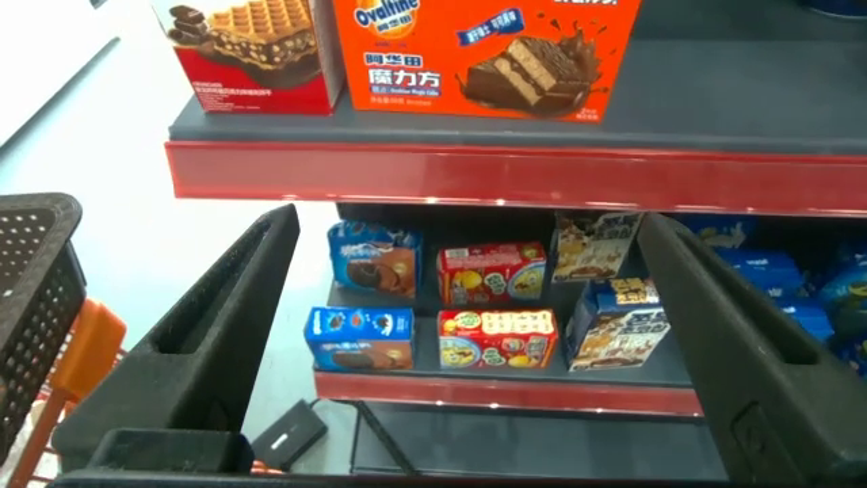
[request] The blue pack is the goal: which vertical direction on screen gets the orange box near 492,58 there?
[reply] down
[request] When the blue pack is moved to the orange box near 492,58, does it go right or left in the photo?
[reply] right
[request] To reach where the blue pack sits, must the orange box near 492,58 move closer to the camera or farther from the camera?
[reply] farther
